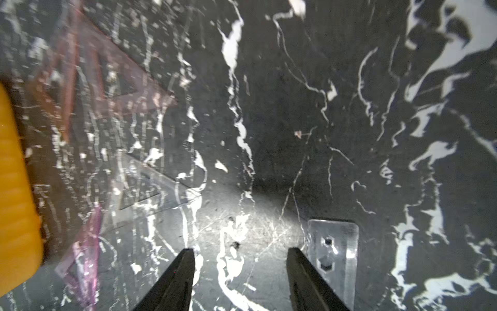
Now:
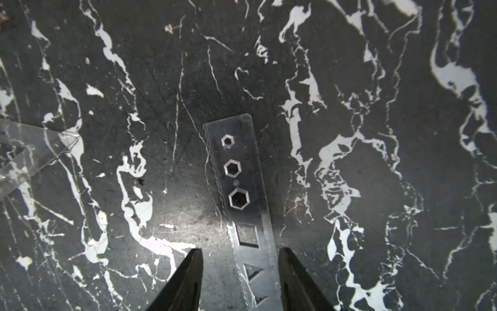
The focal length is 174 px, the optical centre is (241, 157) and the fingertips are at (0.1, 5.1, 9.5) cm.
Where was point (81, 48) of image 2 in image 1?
[220, 133]
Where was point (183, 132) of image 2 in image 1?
[287, 219]
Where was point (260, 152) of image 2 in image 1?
[358, 260]
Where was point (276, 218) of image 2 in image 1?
out of view
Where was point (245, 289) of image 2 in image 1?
out of view
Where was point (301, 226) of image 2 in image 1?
out of view
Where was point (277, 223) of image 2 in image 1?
out of view
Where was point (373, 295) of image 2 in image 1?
out of view
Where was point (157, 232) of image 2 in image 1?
[240, 288]
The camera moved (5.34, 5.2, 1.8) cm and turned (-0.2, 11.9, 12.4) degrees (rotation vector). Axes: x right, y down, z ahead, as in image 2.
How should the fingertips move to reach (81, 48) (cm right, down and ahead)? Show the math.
Same point in image 1: (220, 133)
Lens distortion: small
Corrected for the turn = (220, 133) rotated by (0.2, -11.9, -12.4) degrees = (177, 141)
Disparity in x = 177 - 81 = 96 px
Pixels from centre = 177 - 241 = -64 px
Depth = (focal length · move right - pixels from centre · move ahead) / disparity = (174 · 5.34 - (-64) · 1.8) / 96 = (929.16 - (-115.2)) / 96 = 1044.36 / 96 = 10.9 cm
Right of the camera ≈ -10.0 cm
Down from the camera ≈ -6.4 cm
Offset = (right, down, depth) - fingertips = (-10.0, -6.4, 10.9) - (0.1, 5.1, 9.5) = (-10.1, -11.5, 1.4) cm
Between the fingers? no
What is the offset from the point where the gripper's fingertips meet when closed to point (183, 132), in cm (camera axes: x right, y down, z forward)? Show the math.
Same point in image 1: (287, 219)
Lens distortion: small
Corrected for the turn = (287, 219) rotated by (0.2, -11.9, -12.4) degrees = (262, 209)
Disparity in x = 262 - 183 = 79 px
Pixels from centre = 262 - 241 = 21 px
Depth = (focal length · move right - pixels from centre · move ahead) / disparity = (174 · 5.34 - 21 · 1.8) / 79 = (929.16 - 37.8) / 79 = 891.36 / 79 = 11.3 cm
Right of the camera = (x - centre x) · depth / focal length = (183 - 241) · 11.3 / 174 = -3.8 cm
Down from the camera = (y - centre y) · depth / focal length = (132 - 157) · 11.3 / 174 = -1.6 cm
Offset = (right, down, depth) - fingertips = (-3.8, -1.6, 11.3) - (0.1, 5.1, 9.5) = (-3.9, -6.7, 1.8) cm
Between the fingers? no
